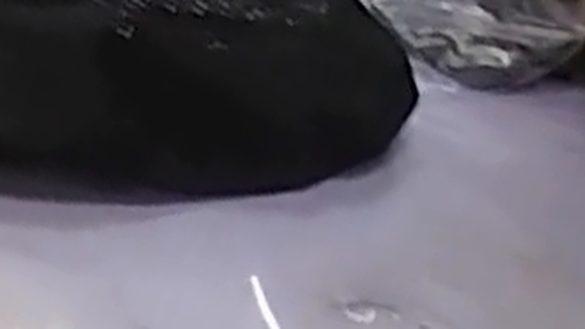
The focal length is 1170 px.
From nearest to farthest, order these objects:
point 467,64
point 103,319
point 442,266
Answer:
point 103,319, point 442,266, point 467,64

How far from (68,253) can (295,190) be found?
0.402 ft

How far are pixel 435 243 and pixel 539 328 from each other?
0.070m

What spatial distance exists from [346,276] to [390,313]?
2.5cm

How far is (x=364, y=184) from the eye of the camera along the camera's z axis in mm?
576

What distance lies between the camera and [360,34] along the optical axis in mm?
627

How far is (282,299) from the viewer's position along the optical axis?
0.455 metres

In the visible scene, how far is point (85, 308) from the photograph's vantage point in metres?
0.439

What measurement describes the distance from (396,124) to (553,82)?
0.160m

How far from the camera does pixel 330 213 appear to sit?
21.21 inches

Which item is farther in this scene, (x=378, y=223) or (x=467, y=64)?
(x=467, y=64)

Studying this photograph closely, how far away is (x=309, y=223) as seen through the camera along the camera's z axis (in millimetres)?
524

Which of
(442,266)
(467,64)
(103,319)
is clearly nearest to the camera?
(103,319)

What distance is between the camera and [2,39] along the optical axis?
1.677 feet

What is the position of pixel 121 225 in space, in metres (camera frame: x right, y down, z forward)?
(-0.074, 0.026, 0.498)

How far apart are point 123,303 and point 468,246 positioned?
162 mm

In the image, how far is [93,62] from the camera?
514 mm

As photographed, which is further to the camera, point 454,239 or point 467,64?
point 467,64

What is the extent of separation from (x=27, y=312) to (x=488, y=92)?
367mm

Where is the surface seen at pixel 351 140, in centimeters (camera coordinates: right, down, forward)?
(2.9, -1.2, 58.0)

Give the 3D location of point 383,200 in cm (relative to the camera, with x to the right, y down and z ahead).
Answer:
(4.4, 1.8, 57.3)

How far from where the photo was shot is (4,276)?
0.445 metres

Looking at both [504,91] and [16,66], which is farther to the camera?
[504,91]
